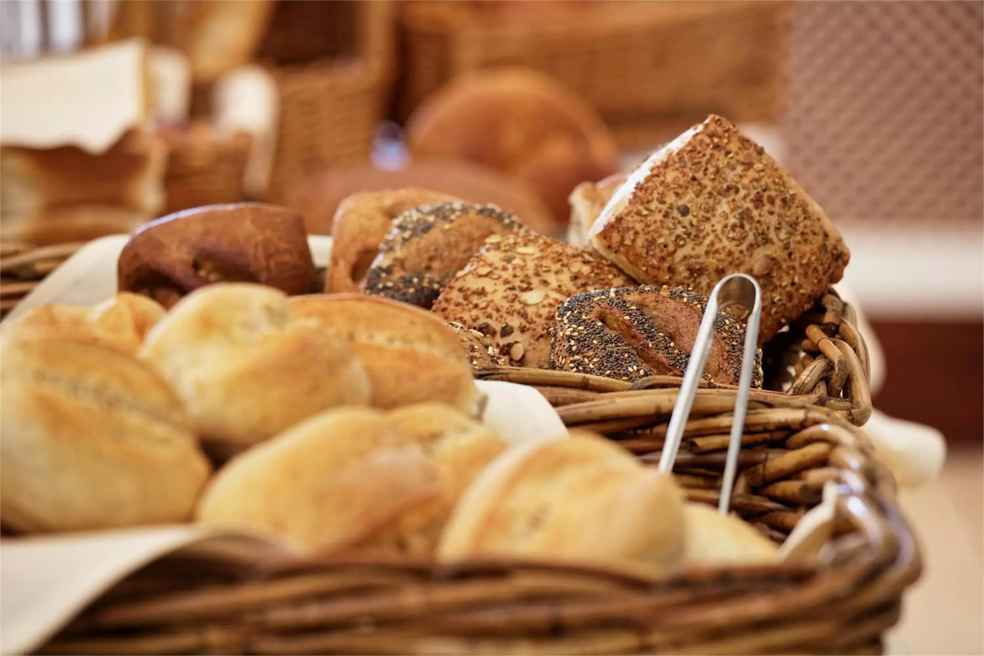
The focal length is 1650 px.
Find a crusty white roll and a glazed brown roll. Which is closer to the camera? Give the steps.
Crusty white roll: at (568, 506), depth ≈ 49.9 cm
Glazed brown roll: at (217, 252), depth ≈ 75.7 cm
Depths: 49.9 < 75.7
Answer: crusty white roll
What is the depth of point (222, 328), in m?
0.544
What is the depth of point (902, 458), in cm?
83.1
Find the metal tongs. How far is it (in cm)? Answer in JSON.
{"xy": [695, 372], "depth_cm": 57.9}
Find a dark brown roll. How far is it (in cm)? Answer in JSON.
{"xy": [645, 334], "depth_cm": 67.4}
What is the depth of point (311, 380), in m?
0.540
